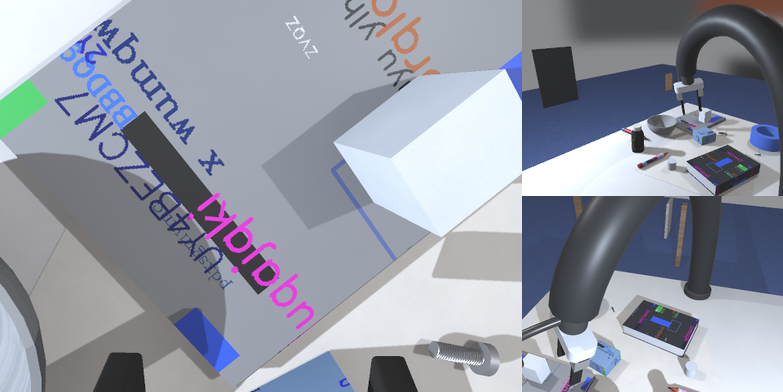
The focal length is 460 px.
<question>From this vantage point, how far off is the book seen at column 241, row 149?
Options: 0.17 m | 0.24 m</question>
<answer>0.17 m</answer>
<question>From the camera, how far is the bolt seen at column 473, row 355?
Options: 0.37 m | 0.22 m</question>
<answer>0.22 m</answer>
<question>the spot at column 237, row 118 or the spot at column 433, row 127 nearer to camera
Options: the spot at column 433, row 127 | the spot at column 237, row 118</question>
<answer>the spot at column 433, row 127</answer>
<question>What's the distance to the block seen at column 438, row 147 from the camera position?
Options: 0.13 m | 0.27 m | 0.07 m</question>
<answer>0.13 m</answer>
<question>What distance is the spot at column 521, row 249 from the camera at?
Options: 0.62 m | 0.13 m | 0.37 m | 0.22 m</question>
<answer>0.22 m</answer>
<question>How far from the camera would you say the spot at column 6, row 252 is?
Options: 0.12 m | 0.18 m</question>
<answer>0.18 m</answer>
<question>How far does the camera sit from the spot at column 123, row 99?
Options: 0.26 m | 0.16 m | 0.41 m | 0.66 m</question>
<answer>0.16 m</answer>
